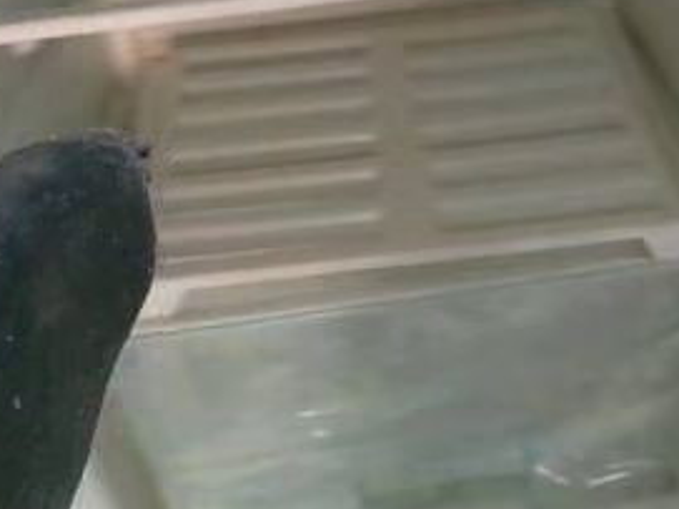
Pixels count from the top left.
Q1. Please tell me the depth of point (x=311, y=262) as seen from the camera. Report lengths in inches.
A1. 21.5 in

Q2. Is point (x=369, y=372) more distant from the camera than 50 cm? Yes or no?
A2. yes

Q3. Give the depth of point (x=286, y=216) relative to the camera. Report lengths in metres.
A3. 0.575 m

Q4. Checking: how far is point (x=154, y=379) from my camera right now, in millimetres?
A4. 584 mm

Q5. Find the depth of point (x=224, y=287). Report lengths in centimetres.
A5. 54.5 cm

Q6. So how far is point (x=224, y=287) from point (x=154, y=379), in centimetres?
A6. 7.7 cm

